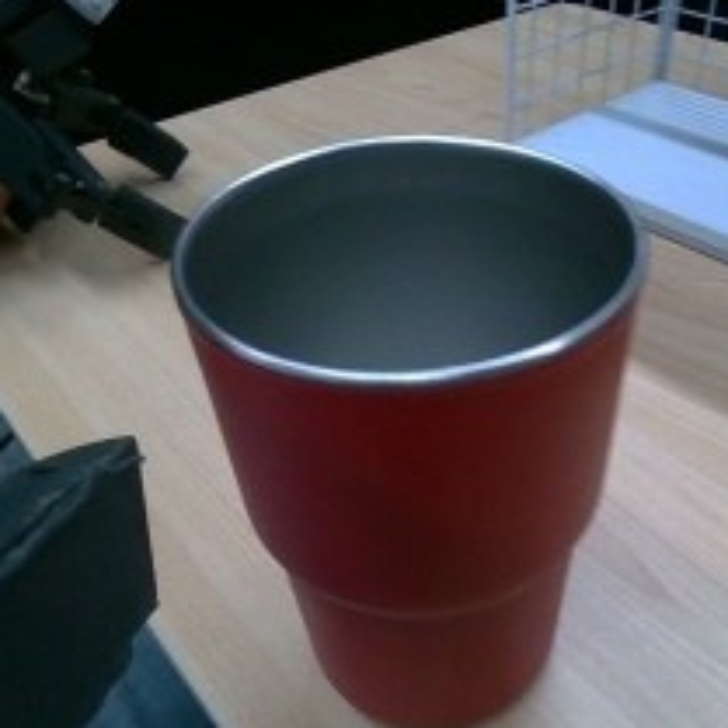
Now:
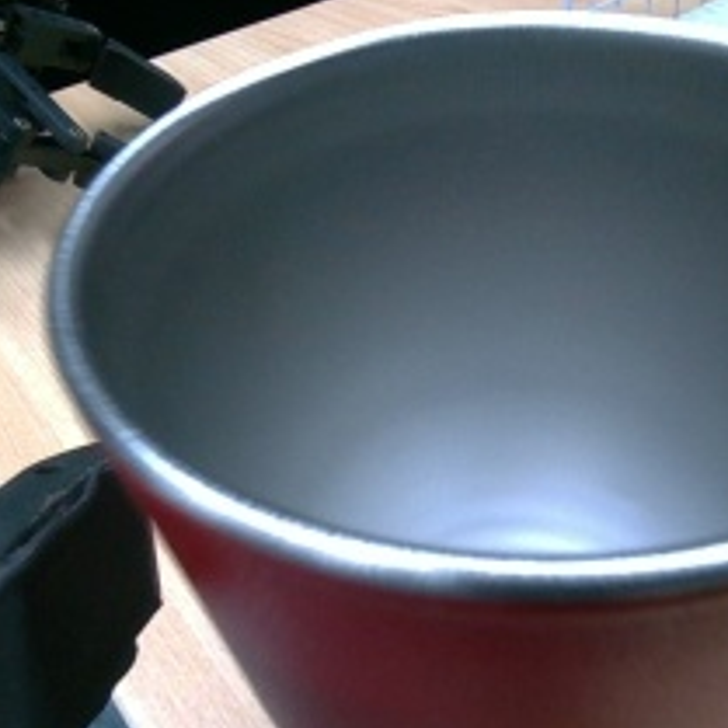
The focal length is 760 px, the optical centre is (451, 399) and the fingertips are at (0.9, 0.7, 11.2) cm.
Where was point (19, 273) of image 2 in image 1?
[50, 295]
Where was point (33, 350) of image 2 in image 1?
[65, 356]
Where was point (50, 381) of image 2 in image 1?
[80, 380]
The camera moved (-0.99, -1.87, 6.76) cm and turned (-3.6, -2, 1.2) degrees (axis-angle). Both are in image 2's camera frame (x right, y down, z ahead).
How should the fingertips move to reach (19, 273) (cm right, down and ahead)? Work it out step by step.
Same point in image 1: (50, 295)
Lens distortion: small
With the camera's turn undone = (50, 295) rotated by (3.6, 2, -1.2) degrees = (77, 256)
Disparity in x = 77 − 19 = 58 px
Pixels from centre = 77 − 451 = -374 px
Depth = (focal length × move right − pixels from centre × move ahead) ÷ disparity = (760 × (-0.99) − (-374) × 6.76) ÷ 58 = (-752.4 − (-2528.24)) ÷ 58 = 1775.84 ÷ 58 = 30.6 cm
Right of the camera ≈ -17.5 cm
Down from the camera ≈ -5.2 cm
From the fingertips = (right, down, depth) − fingertips = (-17.5, -5.2, 30.6) − (0.9, 0.7, 11.2) = (-18.4, -5.9, 19.4) cm
Between the fingers? no
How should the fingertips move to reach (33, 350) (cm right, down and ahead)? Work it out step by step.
Same point in image 1: (65, 356)
Lens distortion: small
With the camera's turn undone = (65, 356) rotated by (3.6, 2, -1.2) degrees = (95, 317)
Disparity in x = 95 − 33 = 62 px
Pixels from centre = 95 − 451 = -356 px
Depth = (focal length × move right − pixels from centre × move ahead) ÷ disparity = (760 × (-0.99) − (-356) × 6.76) ÷ 62 = (-752.4 − (-2406.56)) ÷ 62 = 1654.16 ÷ 62 = 26.7 cm
Right of the camera ≈ -14.8 cm
Down from the camera ≈ -1.8 cm
From the fingertips = (right, down, depth) − fingertips = (-14.8, -1.8, 26.7) − (0.9, 0.7, 11.2) = (-15.7, -2.5, 15.5) cm
Between the fingers? no
